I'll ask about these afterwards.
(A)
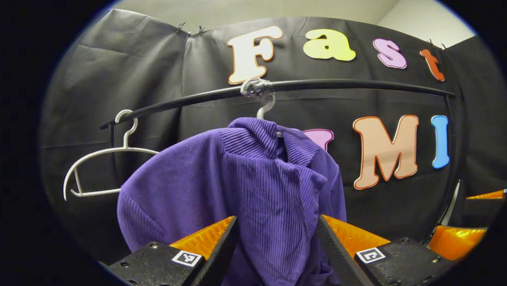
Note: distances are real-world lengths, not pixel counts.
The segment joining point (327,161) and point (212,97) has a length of 0.228 metres.
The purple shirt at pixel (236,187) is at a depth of 0.172 metres.
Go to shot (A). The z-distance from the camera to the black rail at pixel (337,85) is 0.208 metres.
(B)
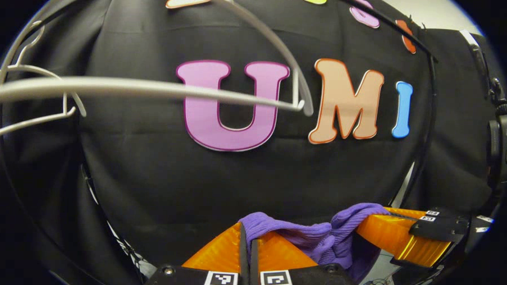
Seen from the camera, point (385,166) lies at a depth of 0.585 metres.
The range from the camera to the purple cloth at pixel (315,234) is 0.123 metres.
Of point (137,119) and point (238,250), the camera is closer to point (238,250).
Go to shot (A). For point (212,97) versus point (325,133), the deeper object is point (325,133).
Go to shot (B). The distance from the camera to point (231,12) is 0.402 metres.
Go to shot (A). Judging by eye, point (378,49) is 0.444 metres from the camera.
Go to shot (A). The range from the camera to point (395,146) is 0.414 metres.
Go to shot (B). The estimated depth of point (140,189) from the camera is 0.444 metres.
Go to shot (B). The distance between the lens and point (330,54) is 0.469 metres.
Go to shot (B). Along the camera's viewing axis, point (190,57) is 0.424 metres out.
